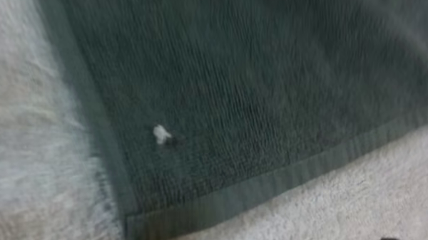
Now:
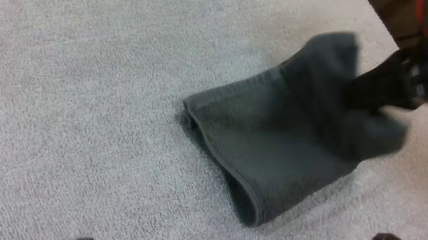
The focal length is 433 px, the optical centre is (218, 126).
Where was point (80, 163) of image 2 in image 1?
out of view
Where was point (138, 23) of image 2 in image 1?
out of view
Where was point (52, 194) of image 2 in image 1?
out of view
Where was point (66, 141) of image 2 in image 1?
out of view
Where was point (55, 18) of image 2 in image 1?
out of view
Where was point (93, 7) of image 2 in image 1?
out of view
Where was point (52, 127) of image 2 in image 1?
out of view
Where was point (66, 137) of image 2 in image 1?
out of view
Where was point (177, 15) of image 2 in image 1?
out of view
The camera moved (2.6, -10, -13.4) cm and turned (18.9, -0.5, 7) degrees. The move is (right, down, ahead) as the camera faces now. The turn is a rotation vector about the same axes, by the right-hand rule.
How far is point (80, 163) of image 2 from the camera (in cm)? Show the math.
In image 1: out of view, so can't triangulate
Depth by eye ≈ 33.1 cm
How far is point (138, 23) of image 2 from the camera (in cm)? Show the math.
In image 1: out of view, so can't triangulate
Depth by eye ≈ 41.1 cm
